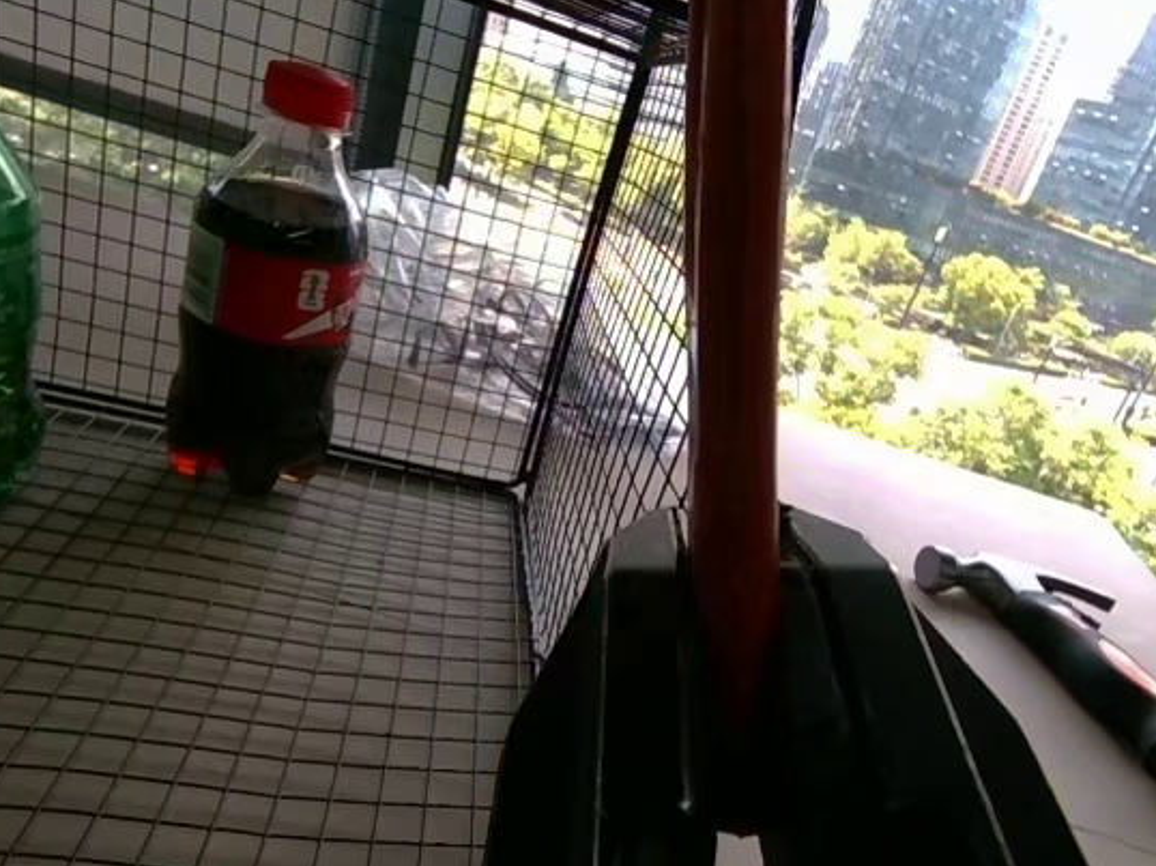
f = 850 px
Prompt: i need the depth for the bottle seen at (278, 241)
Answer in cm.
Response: 27.8 centimetres

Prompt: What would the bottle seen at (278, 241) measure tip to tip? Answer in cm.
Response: 15.2 centimetres

